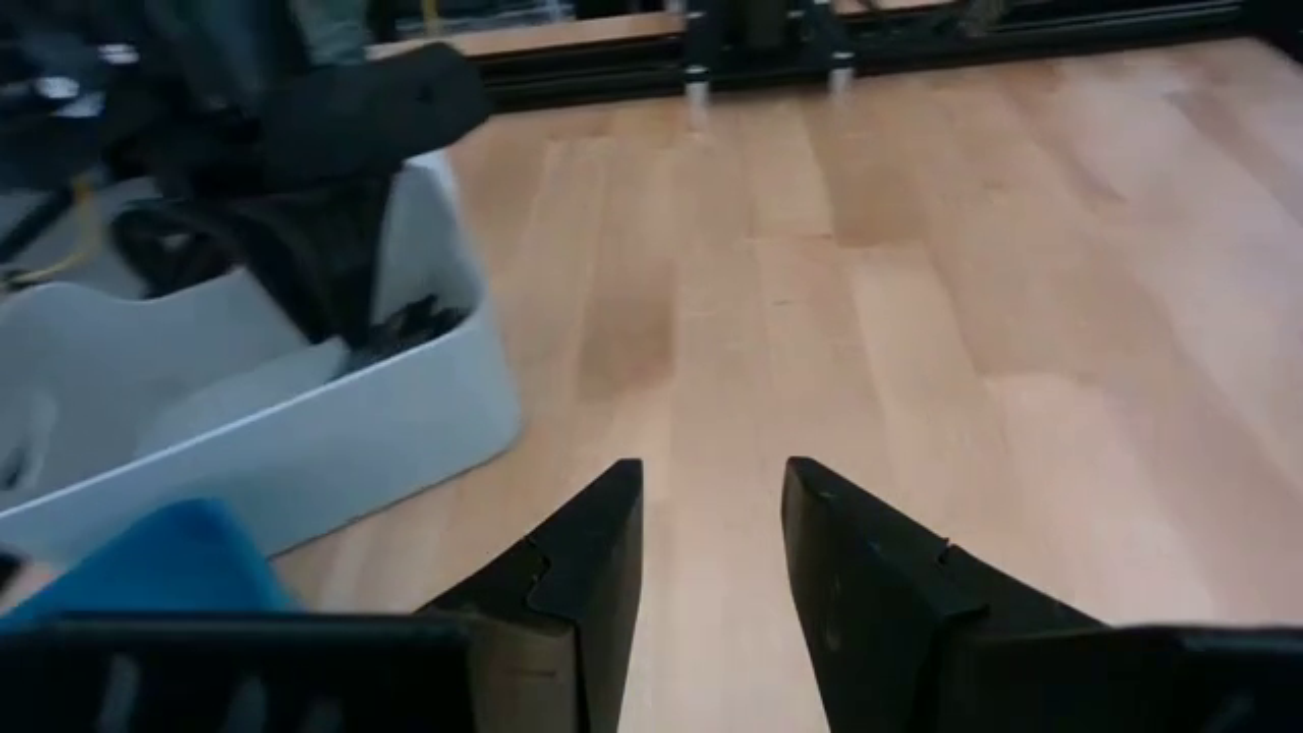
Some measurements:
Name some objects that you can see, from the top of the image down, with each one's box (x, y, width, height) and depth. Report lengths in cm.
black metal rail: [474, 0, 829, 112], 50.0 cm
white plastic bin: [0, 153, 521, 409], 31.3 cm
blue plastic object: [0, 499, 297, 128], 22.6 cm

